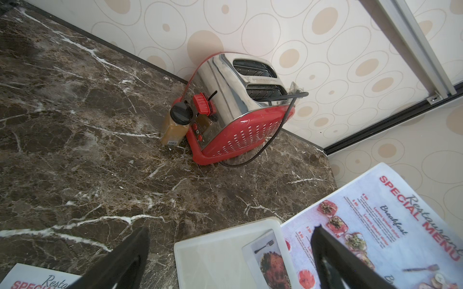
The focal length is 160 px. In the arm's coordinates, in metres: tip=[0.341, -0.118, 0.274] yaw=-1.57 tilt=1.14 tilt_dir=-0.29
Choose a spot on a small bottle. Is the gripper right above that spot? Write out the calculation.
Small bottle: pixel (177, 119)
Where the gripper would land: (148, 252)
Error right in the image ≈ -0.017 m (measured parallel to the ground, though from here the point appears right of the landing spot)
Error up in the image ≈ 0.199 m
Image right, in the arm's axes = (cos(yaw), sin(yaw)) = (cos(-1.57), sin(-1.57)) = (0.001, -1.000)
Image up, in the arm's axes = (-sin(yaw), cos(yaw)) = (1.000, 0.001)
Move = error right * image right + error up * image up = -0.017 * (0.001, -1.000) + 0.199 * (1.000, 0.001) = (0.199, 0.017) m
Target = tip + move = (0.341, -0.118) + (0.199, 0.017) = (0.540, -0.101) m
Distance to move = sqrt(0.199^2 + 0.017^2) = 0.200 m
Lined up (within 0.02 m)? 0.200 >= 0.02, so no
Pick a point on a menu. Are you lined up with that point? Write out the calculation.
Menu: pixel (377, 216)
Where the gripper would land: (148, 252)
Error right in the image ≈ 0.175 m
Error up in the image ≈ 0.025 m
Image right, in the arm's axes = (cos(yaw), sin(yaw)) = (cos(-1.57), sin(-1.57)) = (0.001, -1.000)
Image up, in the arm's axes = (-sin(yaw), cos(yaw)) = (1.000, 0.001)
Move = error right * image right + error up * image up = 0.175 * (0.001, -1.000) + 0.025 * (1.000, 0.001) = (0.025, -0.175) m
Target = tip + move = (0.341, -0.118) + (0.025, -0.175) = (0.366, -0.293) m
Distance to move = sqrt(0.025^2 + (-0.175)^2) = 0.177 m
Lined up (within 0.02 m)? 0.177 >= 0.02, so no
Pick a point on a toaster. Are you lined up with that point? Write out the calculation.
Toaster: pixel (234, 94)
Where the gripper would land: (148, 252)
Error right in the image ≈ 0.060 m
Error up in the image ≈ 0.231 m
Image right, in the arm's axes = (cos(yaw), sin(yaw)) = (cos(-1.57), sin(-1.57)) = (0.001, -1.000)
Image up, in the arm's axes = (-sin(yaw), cos(yaw)) = (1.000, 0.001)
Move = error right * image right + error up * image up = 0.060 * (0.001, -1.000) + 0.231 * (1.000, 0.001) = (0.231, -0.060) m
Target = tip + move = (0.341, -0.118) + (0.231, -0.060) = (0.572, -0.178) m
Distance to move = sqrt(0.231^2 + (-0.060)^2) = 0.239 m
Lined up (within 0.02 m)? 0.239 >= 0.02, so no
